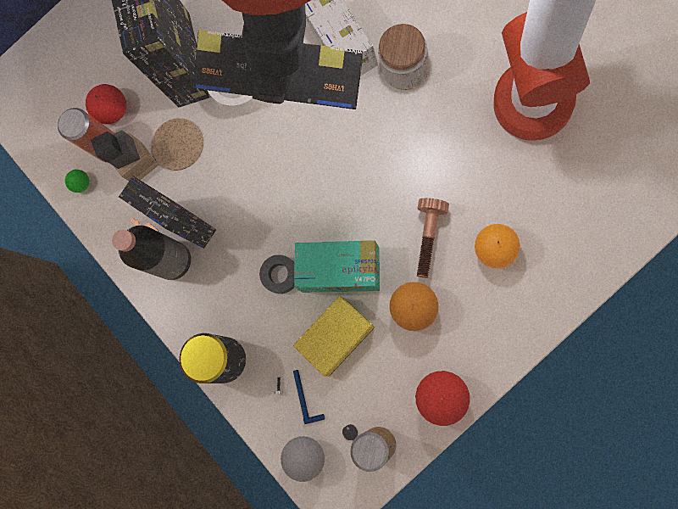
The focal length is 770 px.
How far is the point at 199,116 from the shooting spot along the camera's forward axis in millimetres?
1315

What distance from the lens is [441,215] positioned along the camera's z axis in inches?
48.11

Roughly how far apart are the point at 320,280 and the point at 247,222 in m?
0.18

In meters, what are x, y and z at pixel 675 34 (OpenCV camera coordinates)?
(0.532, -0.347, 1.210)

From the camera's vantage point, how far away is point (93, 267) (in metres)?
2.16

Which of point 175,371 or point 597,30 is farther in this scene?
point 175,371

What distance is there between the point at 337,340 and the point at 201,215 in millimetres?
322

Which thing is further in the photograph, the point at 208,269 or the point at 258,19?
the point at 208,269

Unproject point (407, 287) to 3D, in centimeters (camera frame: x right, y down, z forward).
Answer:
(10.3, 4.9, 115.4)

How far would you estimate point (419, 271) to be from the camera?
1182 millimetres

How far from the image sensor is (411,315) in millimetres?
1137

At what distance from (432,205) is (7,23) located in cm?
81.6

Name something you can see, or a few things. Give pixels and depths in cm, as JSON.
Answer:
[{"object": "box", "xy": [166, 212], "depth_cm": 111.1}, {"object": "ball", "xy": [302, 459], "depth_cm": 112.9}, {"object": "hex key", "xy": [303, 402], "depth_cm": 120.0}]

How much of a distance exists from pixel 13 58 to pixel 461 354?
95.4cm

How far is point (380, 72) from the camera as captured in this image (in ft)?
4.19

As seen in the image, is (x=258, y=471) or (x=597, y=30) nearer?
(x=597, y=30)

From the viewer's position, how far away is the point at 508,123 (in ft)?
3.92

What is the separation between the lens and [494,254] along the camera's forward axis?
1141mm
